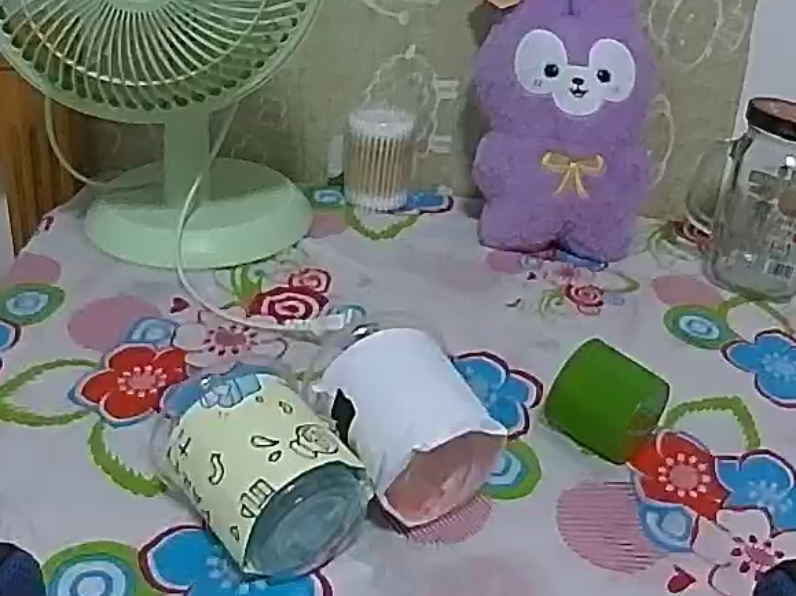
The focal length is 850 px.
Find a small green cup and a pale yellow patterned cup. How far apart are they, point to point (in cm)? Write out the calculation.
Small green cup: at (608, 398), depth ≈ 41.0 cm
Pale yellow patterned cup: at (264, 477), depth ≈ 31.5 cm
Offset across the image ≈ 15.7 cm
Depth offset = 41.0 - 31.5 = 9.5 cm
Distance = √(offset across the image² + depth offset²) = √(15.7² + 9.5²) = 18.4 cm
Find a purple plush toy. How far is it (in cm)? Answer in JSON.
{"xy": [564, 113], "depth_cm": 59.1}
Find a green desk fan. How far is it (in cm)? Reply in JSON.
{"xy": [158, 10], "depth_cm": 44.7}
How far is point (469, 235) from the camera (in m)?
0.654
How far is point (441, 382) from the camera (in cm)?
36.5
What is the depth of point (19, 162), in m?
0.673
